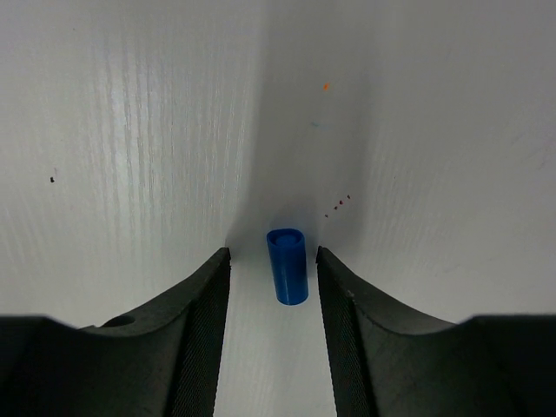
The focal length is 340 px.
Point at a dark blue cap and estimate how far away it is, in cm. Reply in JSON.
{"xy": [287, 265], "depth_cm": 14.2}
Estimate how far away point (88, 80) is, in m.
0.12
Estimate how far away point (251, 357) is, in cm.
18.5
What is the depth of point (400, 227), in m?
0.15
